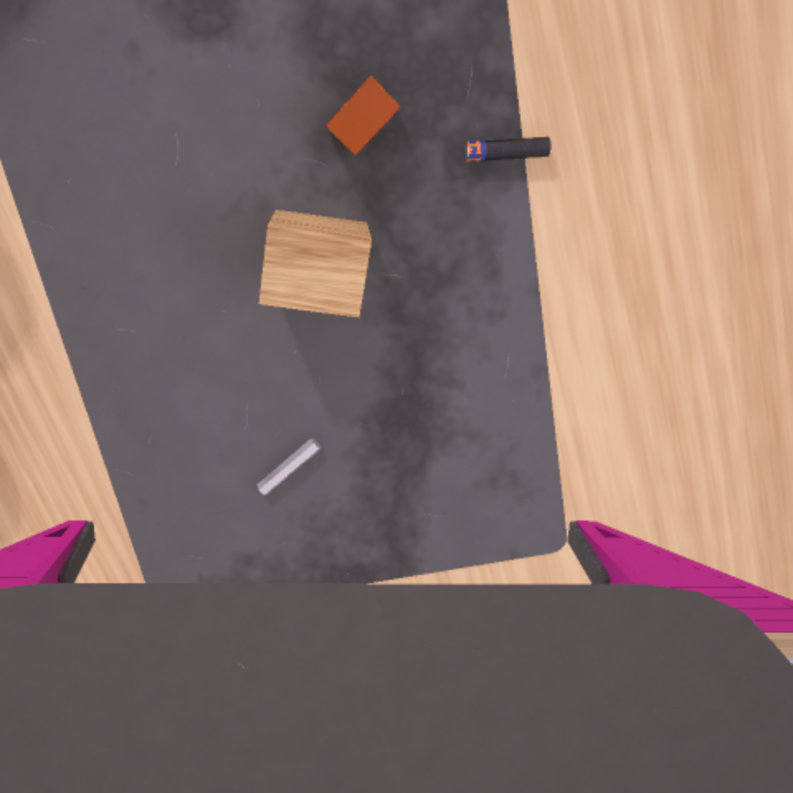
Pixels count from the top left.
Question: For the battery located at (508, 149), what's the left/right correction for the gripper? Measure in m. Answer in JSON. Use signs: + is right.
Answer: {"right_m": 0.100}

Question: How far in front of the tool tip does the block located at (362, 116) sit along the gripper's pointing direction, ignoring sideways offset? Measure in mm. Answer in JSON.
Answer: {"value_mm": 280}

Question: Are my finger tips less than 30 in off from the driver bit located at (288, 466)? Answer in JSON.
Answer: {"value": true}

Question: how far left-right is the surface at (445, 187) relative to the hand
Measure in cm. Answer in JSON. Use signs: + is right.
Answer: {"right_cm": 7.0}

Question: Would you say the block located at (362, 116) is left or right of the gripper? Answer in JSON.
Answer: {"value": "right"}

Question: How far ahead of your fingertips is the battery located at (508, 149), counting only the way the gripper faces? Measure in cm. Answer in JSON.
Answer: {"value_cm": 29.6}

